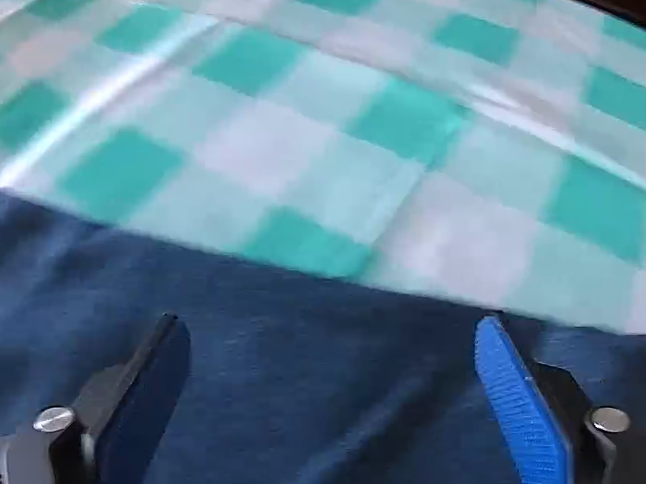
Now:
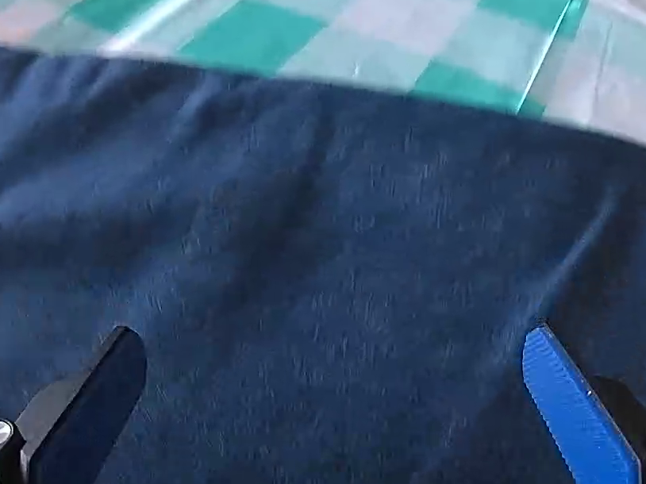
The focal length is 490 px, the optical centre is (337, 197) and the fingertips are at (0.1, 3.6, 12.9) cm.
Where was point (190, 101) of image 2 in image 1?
[49, 248]
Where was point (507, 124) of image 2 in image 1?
[323, 291]
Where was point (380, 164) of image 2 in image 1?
[200, 326]
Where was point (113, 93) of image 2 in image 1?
out of view
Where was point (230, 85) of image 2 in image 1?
[85, 234]
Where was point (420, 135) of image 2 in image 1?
[237, 298]
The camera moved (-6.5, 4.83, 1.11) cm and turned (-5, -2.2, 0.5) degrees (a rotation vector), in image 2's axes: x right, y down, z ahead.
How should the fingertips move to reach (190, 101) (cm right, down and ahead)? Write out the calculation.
Same point in image 1: (49, 248)
Lens distortion: too large to triangulate
Depth by eye ≈ 19.8 cm
Right of the camera ≈ -6.2 cm
Down from the camera ≈ -4.1 cm
From the fingertips = (right, down, depth) - fingertips = (-6.2, -4.1, 19.8) - (0.1, 3.6, 12.9) = (-6.3, -7.7, 6.9) cm
Would the fingertips close on that exact spot? no
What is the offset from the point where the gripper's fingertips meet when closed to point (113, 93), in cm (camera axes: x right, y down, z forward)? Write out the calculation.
Same point in image 1: out of view, so can't triangulate
Depth by eye ≈ 20.5 cm
Right of the camera ≈ -10.3 cm
Down from the camera ≈ -4.8 cm
From the fingertips = (right, down, depth) - fingertips = (-10.3, -4.8, 20.5) - (0.1, 3.6, 12.9) = (-10.4, -8.4, 7.6) cm
Would the fingertips close on that exact spot? no
